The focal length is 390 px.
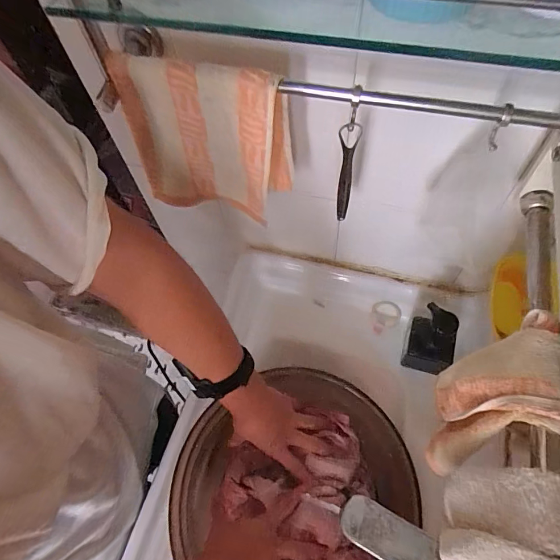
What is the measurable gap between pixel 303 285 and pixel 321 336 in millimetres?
98

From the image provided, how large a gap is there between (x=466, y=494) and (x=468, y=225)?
32.8cm

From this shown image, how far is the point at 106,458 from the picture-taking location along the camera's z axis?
45.2 centimetres

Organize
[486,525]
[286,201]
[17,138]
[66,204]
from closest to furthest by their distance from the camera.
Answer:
[17,138] < [66,204] < [486,525] < [286,201]

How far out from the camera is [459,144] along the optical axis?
42.7 centimetres

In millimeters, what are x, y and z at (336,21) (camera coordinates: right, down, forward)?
(44, -199, 302)

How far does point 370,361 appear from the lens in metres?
0.68

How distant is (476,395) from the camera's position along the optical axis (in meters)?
0.37

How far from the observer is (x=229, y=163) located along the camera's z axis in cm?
45.0

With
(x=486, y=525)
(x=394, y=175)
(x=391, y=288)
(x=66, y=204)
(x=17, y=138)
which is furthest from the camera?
(x=391, y=288)

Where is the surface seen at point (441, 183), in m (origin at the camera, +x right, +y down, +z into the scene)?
(0.199, -0.118, 0.482)

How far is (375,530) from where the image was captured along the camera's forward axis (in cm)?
35.1

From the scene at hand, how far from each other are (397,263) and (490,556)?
42.9 cm

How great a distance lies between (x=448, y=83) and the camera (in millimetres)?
381

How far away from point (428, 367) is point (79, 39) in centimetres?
63.0

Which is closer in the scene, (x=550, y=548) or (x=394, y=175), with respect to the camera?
(x=550, y=548)

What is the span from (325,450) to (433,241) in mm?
345

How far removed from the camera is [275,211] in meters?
0.64

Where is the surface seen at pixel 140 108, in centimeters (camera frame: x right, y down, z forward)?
(-14.7, -18.0, 41.4)

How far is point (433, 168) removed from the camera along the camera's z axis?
46.9 cm

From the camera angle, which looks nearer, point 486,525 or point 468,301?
point 486,525

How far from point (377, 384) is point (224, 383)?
0.31 meters

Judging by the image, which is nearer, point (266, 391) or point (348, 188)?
point (348, 188)
